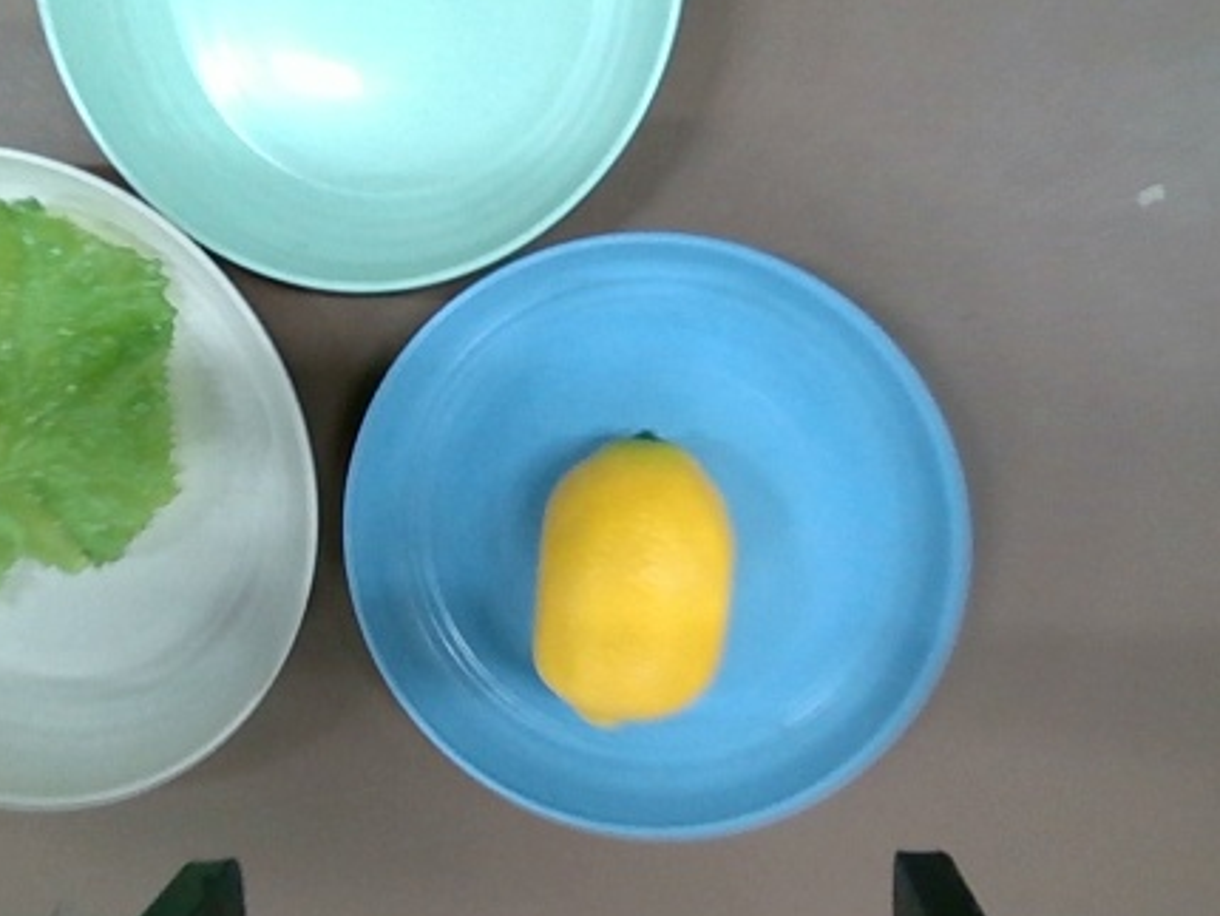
**Question:** In terms of actual size, which is smaller: the lettuce or the yellow fruit seen at <639, 543>?
**Answer:** yellow fruit

**Question:** Judging by the image, which way, down or up, should the lettuce go to reach the mint-green plate seen at <361, 24>?
**Answer:** up

**Question:** Compared with the lettuce, is the mint-green plate seen at <361, 24> further right or left in the photo?
**Answer:** right

**Question:** If the mint-green plate seen at <361, 24> marks the destination, how far should the yellow fruit seen at <639, 543> travel left/right, up/down and forward/back as the camera sees it? Measure in centimetres.
**Answer:** left 8.5, up 15.7 and forward 2.7

**Question:** Should the blue plate seen at <707, 344> go down or up in the frame in order to reach the mint-green plate seen at <361, 24>?
**Answer:** up

**Question:** To get to the mint-green plate seen at <361, 24> in this view, which way must the blue plate seen at <707, 344> slide, left or right?
**Answer:** left

**Question:** Given a maximum jaw aperture of 45 centimeters, is the blue plate seen at <707, 344> narrow enough to be grasped between the jaws? True or false?
**Answer:** True

